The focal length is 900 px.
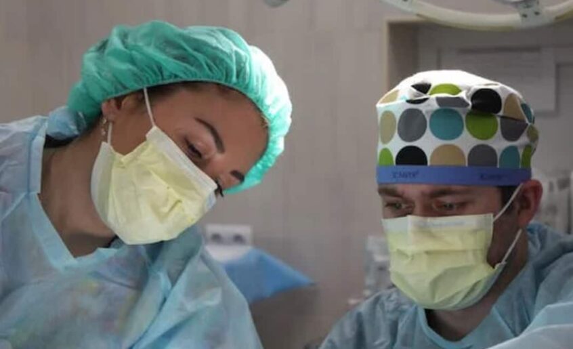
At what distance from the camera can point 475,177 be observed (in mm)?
1517

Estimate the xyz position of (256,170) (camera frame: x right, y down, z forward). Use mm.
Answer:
(-56, -8, 1688)

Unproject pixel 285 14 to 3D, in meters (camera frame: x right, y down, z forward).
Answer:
(0.00, -0.45, 2.54)

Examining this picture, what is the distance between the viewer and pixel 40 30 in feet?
9.23

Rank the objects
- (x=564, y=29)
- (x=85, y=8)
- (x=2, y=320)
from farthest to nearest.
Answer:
(x=85, y=8)
(x=564, y=29)
(x=2, y=320)

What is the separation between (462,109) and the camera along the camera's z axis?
4.96 ft

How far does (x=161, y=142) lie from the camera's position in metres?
1.50

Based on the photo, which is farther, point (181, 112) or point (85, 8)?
point (85, 8)

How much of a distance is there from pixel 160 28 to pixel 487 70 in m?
1.08

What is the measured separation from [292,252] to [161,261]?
1004 millimetres

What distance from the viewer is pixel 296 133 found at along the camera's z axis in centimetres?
254

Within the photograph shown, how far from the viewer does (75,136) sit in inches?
63.7

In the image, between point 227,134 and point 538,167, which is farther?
point 538,167

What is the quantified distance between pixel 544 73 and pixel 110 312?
1300 mm

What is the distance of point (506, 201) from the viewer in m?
1.56

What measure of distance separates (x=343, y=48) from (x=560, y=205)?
2.43ft

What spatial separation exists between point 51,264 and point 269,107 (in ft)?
1.51

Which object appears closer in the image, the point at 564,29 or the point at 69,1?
the point at 564,29

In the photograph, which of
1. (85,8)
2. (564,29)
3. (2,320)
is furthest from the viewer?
(85,8)

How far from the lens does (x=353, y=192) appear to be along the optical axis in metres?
2.51

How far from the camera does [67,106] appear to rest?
1.64 m

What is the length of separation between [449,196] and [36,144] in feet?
2.32

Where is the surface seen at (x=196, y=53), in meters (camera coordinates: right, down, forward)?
(-0.15, -0.20, 1.50)
